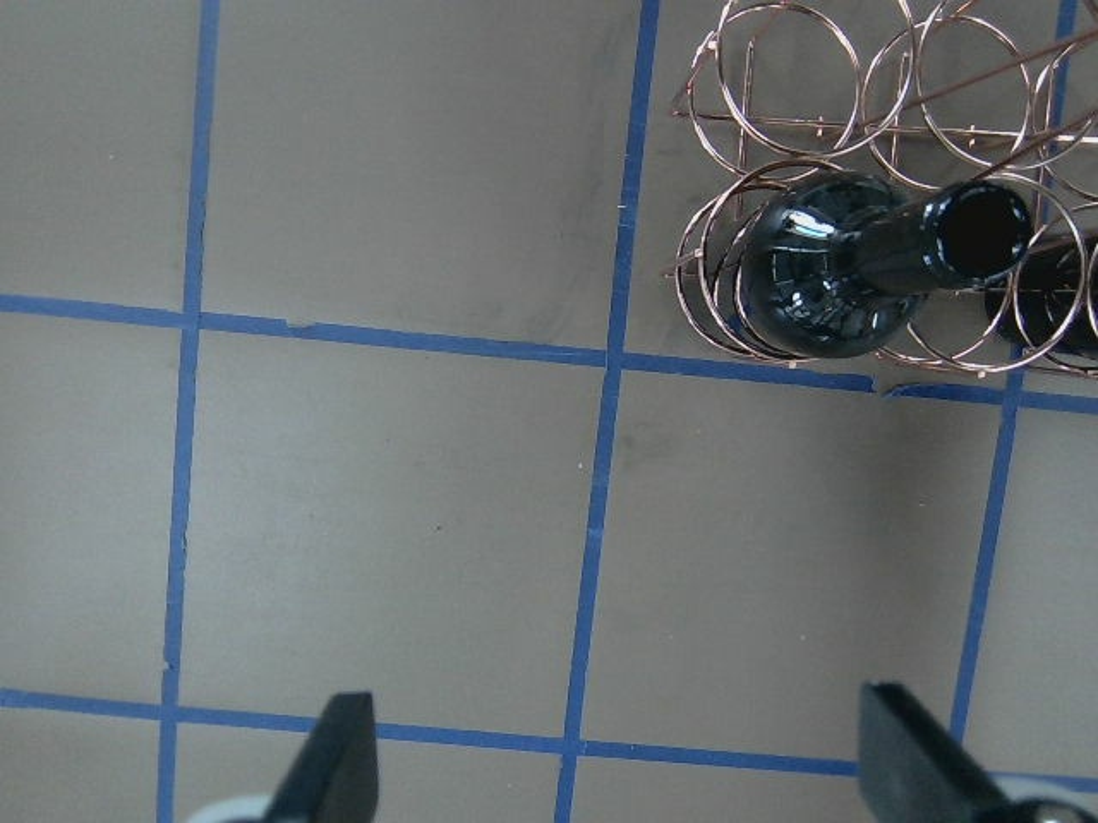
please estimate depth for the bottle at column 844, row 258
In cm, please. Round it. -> 27 cm.
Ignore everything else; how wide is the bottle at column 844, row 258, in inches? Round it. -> 2 in.
